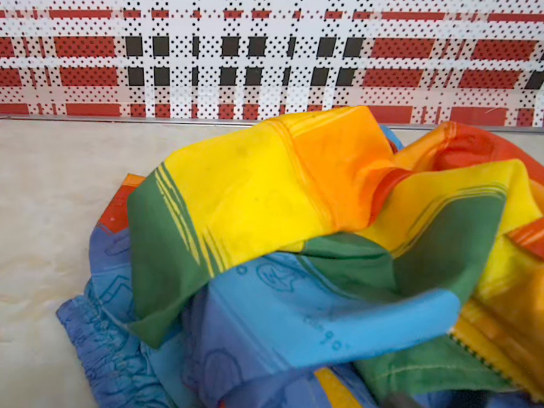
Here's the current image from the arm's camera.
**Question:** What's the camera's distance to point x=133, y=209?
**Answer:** 18.7 cm

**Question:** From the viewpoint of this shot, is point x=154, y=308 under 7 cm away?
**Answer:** no

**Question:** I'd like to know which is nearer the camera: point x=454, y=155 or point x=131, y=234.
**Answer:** point x=131, y=234

